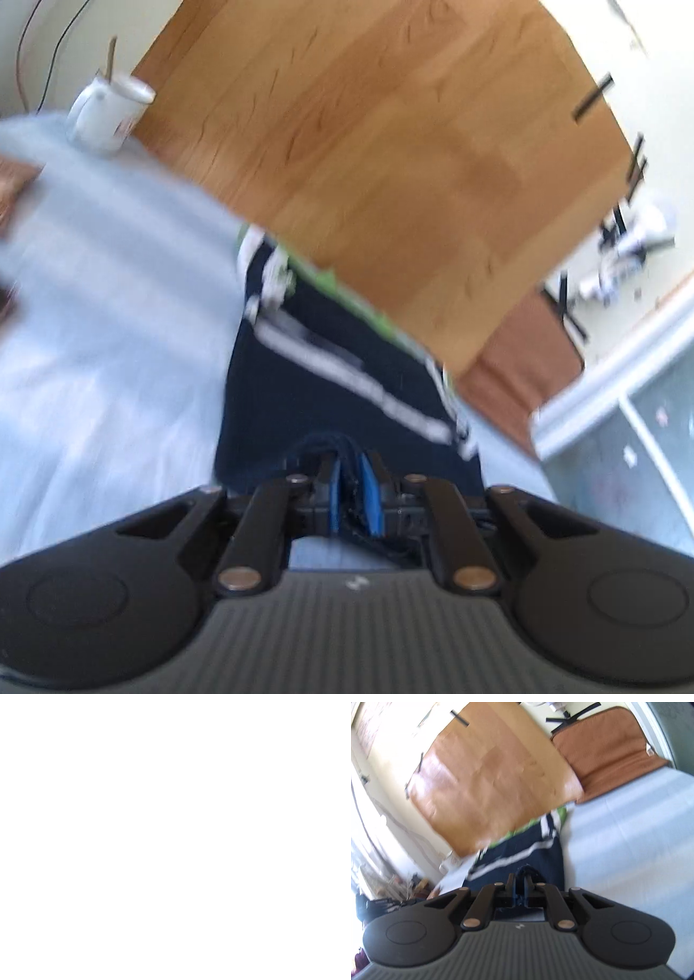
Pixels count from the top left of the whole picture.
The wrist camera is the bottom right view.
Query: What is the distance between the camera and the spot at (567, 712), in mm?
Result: About 387mm
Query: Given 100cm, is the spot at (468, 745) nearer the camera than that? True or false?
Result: True
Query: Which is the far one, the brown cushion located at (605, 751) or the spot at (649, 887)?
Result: The brown cushion located at (605, 751)
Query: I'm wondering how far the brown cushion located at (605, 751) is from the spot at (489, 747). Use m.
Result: About 0.42m
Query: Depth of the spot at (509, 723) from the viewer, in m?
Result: About 0.45m
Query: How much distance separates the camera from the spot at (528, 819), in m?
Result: About 0.65m
